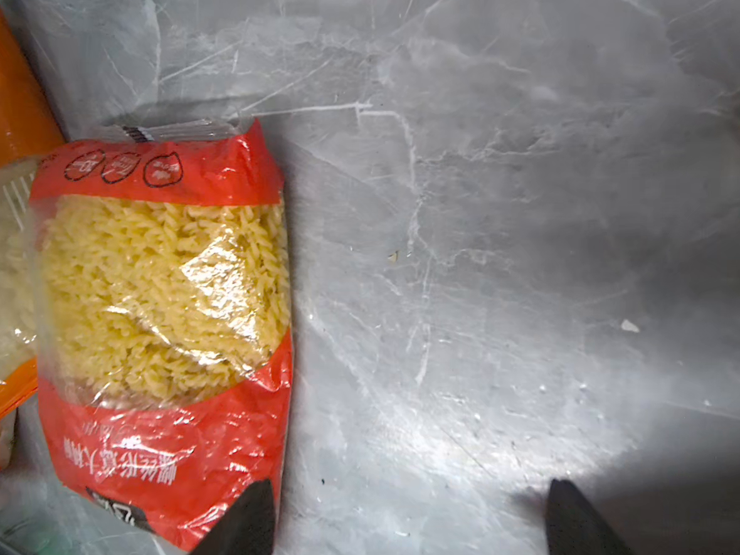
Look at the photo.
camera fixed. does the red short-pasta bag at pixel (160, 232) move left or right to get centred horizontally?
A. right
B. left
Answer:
A
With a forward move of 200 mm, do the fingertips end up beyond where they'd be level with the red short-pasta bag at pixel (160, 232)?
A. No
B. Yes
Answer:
B
